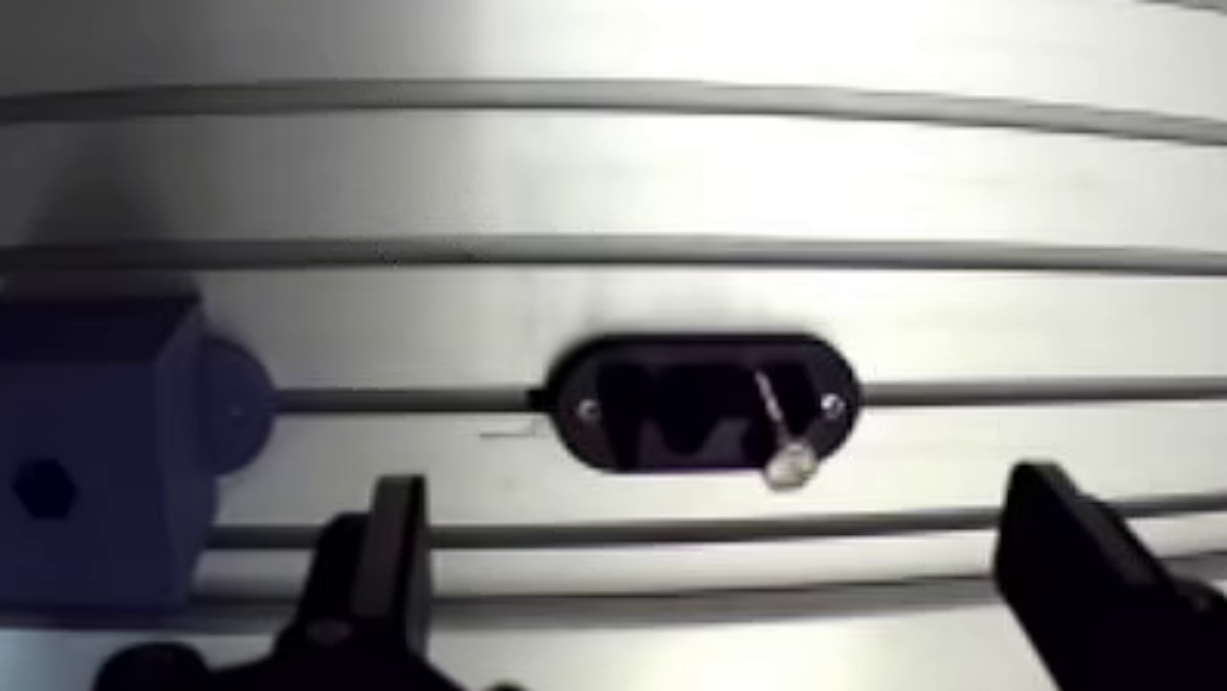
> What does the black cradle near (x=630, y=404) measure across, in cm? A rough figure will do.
Just about 4 cm.
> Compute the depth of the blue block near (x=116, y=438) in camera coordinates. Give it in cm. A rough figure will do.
Around 31 cm.
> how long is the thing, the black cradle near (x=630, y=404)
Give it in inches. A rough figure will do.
Looks like 4 in.
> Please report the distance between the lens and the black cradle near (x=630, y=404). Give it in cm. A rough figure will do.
It's roughly 38 cm from the lens.
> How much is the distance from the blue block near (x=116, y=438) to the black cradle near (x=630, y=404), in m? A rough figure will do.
Best guess: 0.16 m.
